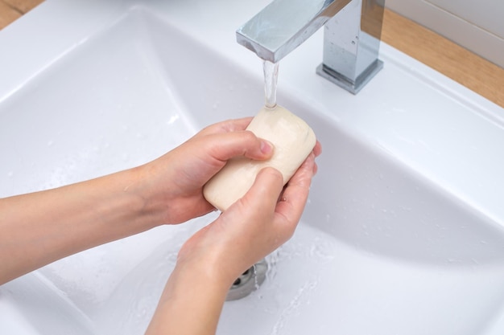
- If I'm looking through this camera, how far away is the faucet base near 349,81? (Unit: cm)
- About 71.7 centimeters.
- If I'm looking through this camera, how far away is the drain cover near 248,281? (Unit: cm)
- About 73.9 centimeters.
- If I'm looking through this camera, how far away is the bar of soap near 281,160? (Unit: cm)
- About 65.3 centimeters.
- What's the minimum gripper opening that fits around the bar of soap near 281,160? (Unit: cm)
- About 5.4 centimeters.
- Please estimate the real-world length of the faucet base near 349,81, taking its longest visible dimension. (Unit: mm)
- About 57 millimeters.
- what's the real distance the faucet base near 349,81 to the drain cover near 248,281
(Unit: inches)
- About 7.8 inches.
